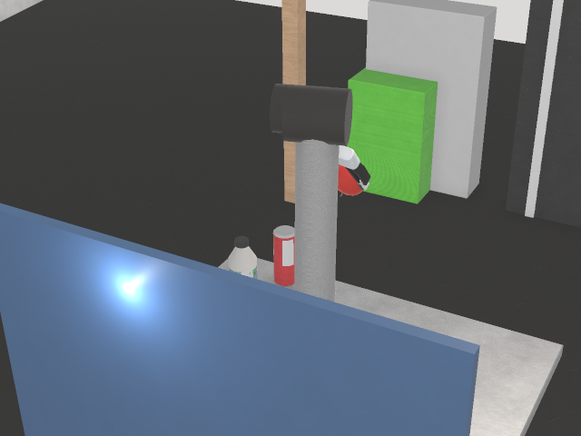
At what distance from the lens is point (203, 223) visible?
4047 millimetres

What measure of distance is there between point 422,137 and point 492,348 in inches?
88.32

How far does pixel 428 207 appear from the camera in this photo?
4.158 m

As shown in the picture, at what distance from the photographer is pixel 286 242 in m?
2.015

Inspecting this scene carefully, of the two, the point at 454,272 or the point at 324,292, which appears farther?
the point at 454,272

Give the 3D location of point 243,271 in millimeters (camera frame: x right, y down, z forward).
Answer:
(-100, 113, 1960)

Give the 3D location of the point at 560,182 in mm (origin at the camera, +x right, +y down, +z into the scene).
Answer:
(1153, -153, 3931)

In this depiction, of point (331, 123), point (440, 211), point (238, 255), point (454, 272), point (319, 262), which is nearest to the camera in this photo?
point (331, 123)

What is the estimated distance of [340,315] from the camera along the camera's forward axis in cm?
117.8

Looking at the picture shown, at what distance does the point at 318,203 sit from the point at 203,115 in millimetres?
3765

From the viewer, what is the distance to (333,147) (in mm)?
1382

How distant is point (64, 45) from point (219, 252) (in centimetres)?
292.7

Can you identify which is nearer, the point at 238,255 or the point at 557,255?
the point at 238,255

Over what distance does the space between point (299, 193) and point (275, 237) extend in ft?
1.997

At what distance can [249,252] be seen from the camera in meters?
1.961

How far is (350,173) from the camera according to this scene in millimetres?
1757

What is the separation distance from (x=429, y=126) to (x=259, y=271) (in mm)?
2129

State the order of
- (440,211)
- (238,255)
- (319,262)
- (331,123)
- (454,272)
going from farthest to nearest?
(440,211), (454,272), (238,255), (319,262), (331,123)

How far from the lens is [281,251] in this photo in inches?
79.82

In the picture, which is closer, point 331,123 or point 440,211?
point 331,123

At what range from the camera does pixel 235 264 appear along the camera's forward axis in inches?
77.01

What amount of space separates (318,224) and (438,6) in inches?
107.80

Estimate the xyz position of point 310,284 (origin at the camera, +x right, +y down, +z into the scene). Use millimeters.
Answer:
(33, 107, 1471)
